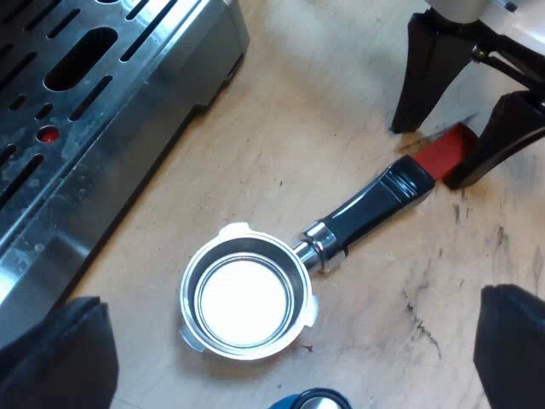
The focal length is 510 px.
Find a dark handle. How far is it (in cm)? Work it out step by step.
Location: (404, 185)
Opposite edges: (366, 186), (390, 216)
Apparent span = sqrt((390 - 366)**2 + (216 - 186)**2) = 38 px
Physical span ~ 2.1 cm
Distance = focal length * physical span / apparent span = 510 * 2.1 / 38 = 28.2 cm
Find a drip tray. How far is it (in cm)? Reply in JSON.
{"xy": [105, 78], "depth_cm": 28.1}
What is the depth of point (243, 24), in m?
0.352
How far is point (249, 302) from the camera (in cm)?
24.8
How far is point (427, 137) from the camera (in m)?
0.346
